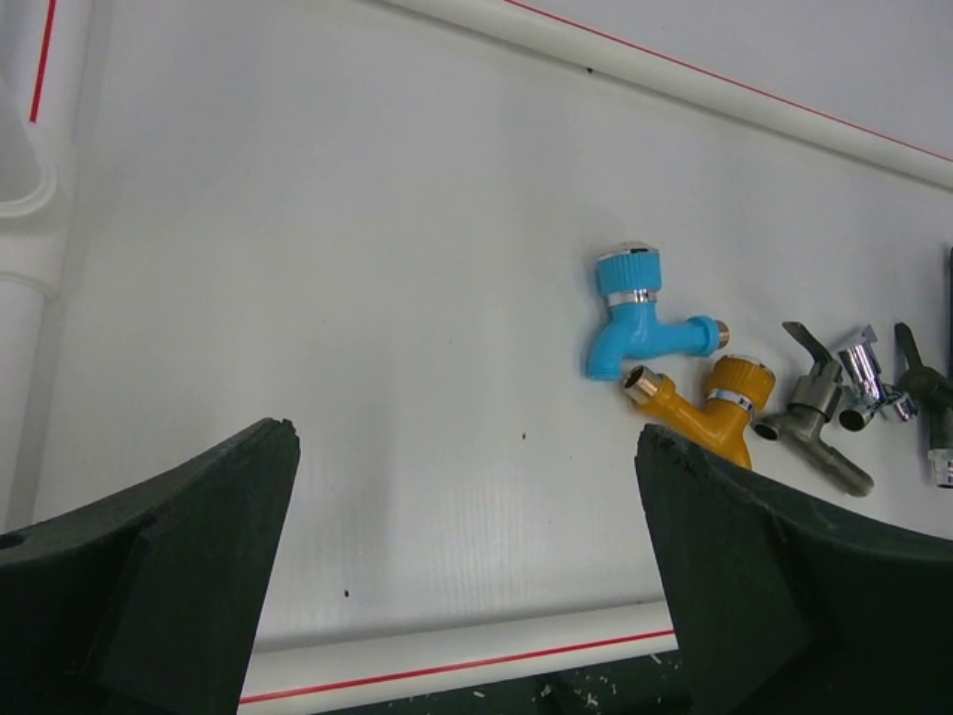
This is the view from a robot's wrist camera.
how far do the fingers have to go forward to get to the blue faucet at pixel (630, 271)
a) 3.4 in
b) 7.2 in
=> b
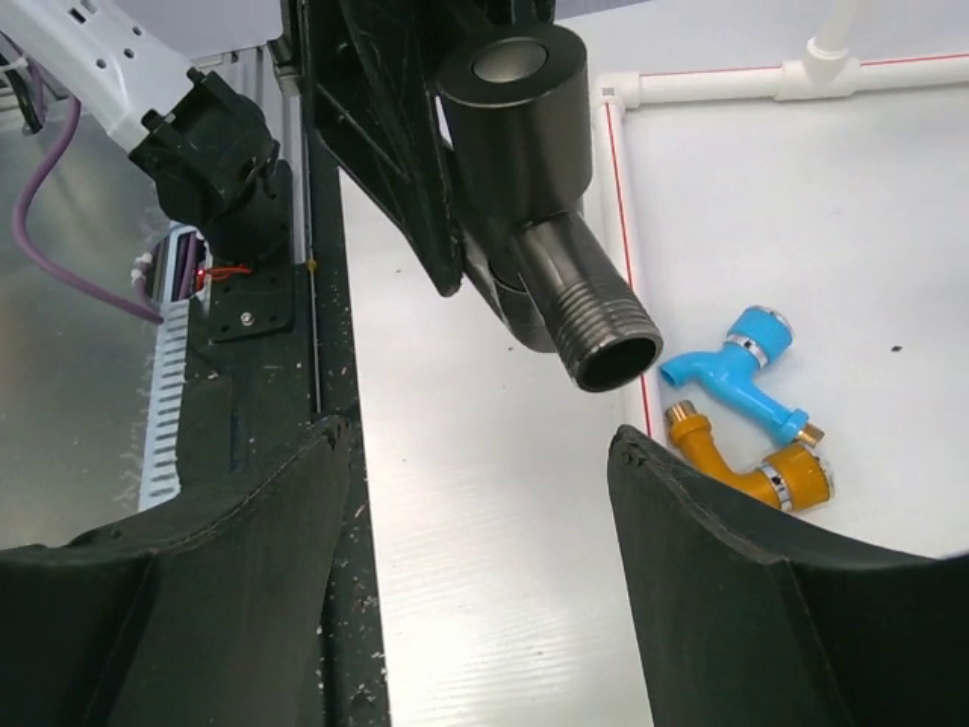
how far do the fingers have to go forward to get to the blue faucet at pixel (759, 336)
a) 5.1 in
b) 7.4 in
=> b
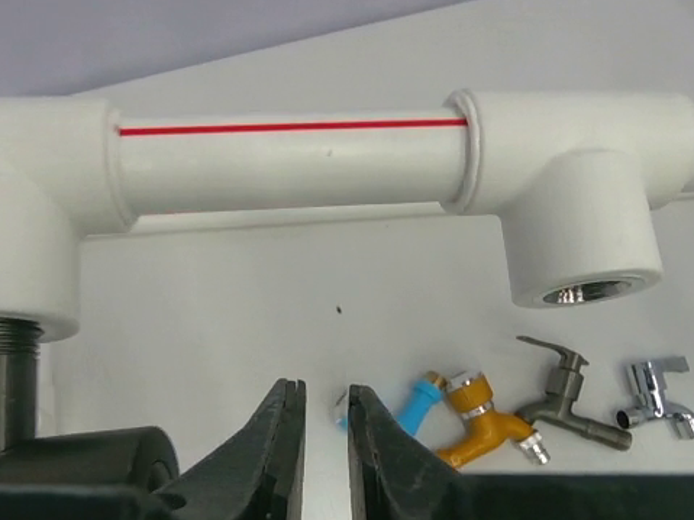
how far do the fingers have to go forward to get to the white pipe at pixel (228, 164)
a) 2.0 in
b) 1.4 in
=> b
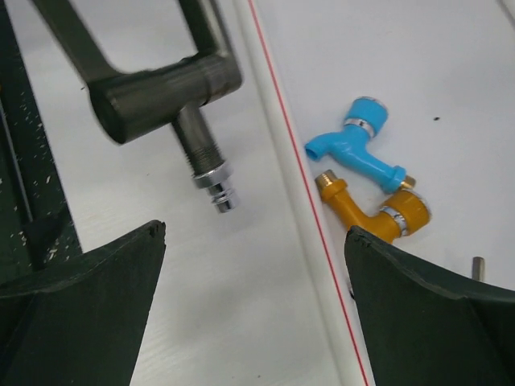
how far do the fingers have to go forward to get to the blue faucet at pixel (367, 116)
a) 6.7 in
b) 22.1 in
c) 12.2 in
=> a
